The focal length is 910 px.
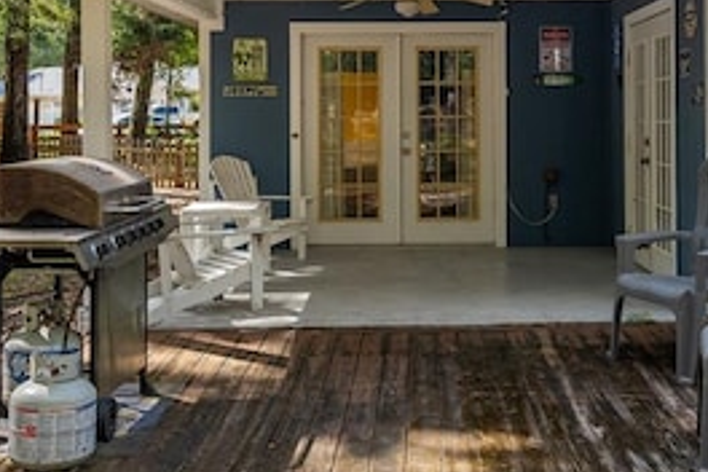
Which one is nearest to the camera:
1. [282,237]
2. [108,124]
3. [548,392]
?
[548,392]

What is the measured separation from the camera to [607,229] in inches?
353

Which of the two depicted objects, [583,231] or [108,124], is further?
[583,231]

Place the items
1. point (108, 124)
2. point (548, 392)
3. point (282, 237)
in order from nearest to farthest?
point (548, 392)
point (108, 124)
point (282, 237)

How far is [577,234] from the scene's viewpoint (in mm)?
9052

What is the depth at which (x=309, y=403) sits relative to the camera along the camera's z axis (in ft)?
14.8

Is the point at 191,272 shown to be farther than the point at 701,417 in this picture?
Yes

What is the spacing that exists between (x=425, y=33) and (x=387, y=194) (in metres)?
1.63

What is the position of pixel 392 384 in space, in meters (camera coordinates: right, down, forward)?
(0.20, 0.74, 4.77)

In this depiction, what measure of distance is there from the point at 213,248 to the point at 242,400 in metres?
2.45

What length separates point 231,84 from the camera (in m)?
8.84

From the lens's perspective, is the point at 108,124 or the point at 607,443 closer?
the point at 607,443

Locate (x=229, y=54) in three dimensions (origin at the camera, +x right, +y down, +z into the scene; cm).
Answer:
(-123, -179, 883)

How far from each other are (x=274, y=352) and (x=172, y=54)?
54.2 ft

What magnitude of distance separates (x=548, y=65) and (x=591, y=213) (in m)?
1.51

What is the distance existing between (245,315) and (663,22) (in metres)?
3.83

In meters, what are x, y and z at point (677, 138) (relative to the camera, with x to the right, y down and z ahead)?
(2.38, -0.73, 6.65)

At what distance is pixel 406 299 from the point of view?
21.7 ft

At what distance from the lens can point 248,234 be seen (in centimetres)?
611

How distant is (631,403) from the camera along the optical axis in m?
4.40

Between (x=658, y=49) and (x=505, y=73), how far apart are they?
6.51 feet

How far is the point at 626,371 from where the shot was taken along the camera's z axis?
16.1 feet

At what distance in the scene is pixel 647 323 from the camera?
5.89 m
